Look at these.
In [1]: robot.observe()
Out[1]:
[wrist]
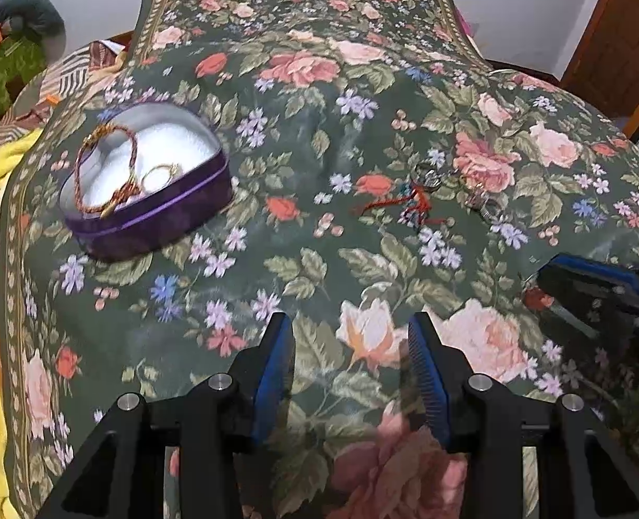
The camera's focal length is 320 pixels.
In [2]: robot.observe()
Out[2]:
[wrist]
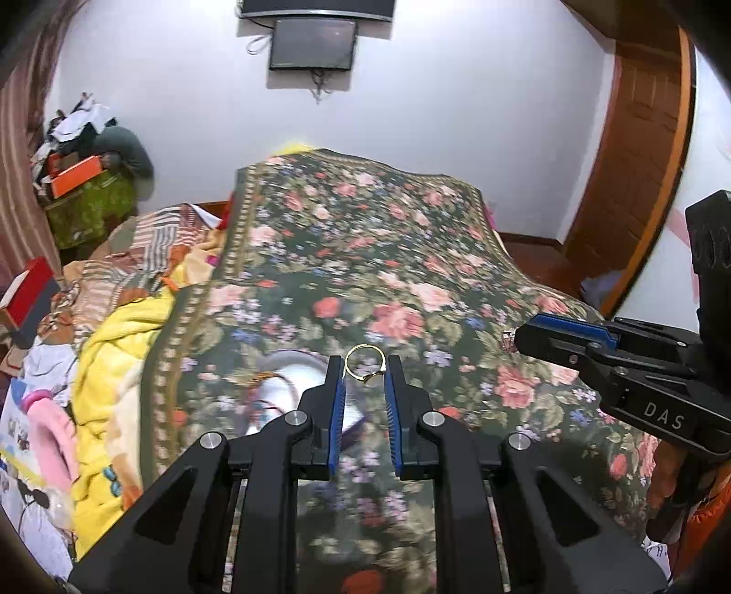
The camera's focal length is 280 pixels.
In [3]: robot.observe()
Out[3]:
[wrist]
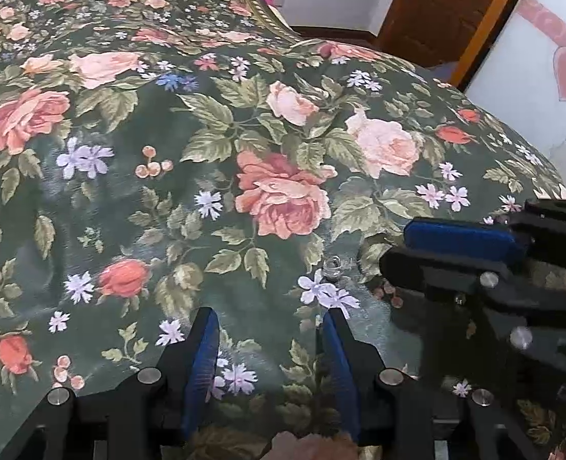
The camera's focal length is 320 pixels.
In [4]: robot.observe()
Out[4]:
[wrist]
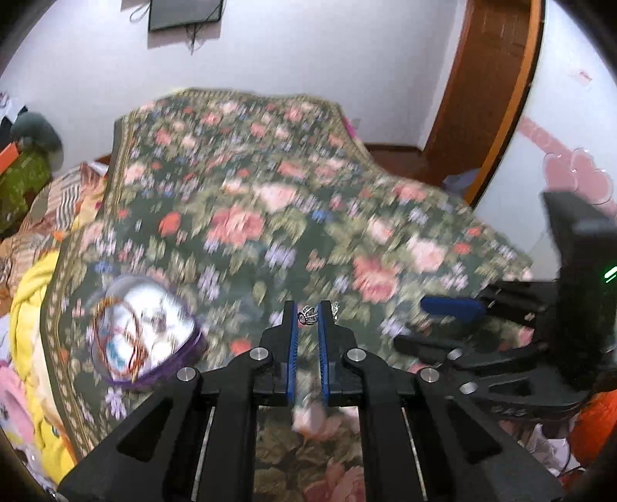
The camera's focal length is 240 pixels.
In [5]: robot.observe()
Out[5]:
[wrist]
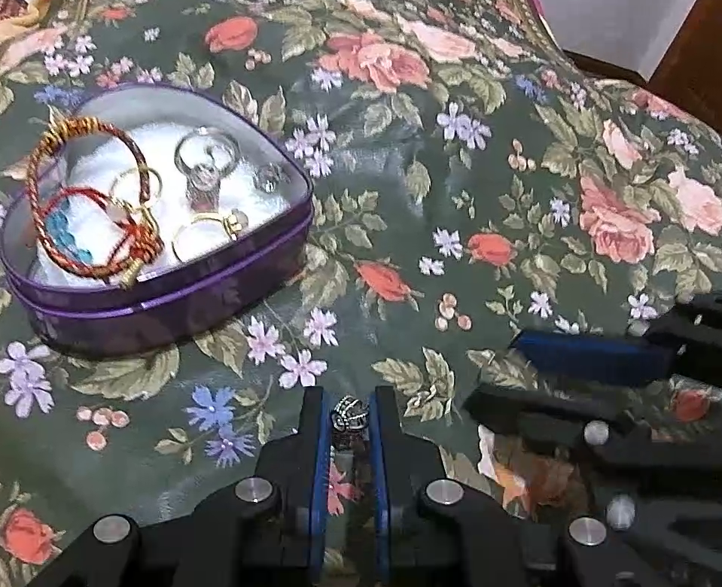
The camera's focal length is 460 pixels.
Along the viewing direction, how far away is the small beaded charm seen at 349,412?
~13.4 cm.
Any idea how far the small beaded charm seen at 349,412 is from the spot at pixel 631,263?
~17.9 cm.
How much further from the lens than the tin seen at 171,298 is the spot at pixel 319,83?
~8.1 cm.
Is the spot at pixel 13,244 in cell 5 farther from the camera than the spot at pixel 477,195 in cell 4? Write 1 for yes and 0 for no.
0
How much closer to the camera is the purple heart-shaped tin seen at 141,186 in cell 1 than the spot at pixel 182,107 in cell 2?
81.4 cm.
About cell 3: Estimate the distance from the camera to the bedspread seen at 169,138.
~15.2 cm.
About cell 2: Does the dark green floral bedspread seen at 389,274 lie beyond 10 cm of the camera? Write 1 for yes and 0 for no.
1
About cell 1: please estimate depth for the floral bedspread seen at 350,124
~20.3 cm.
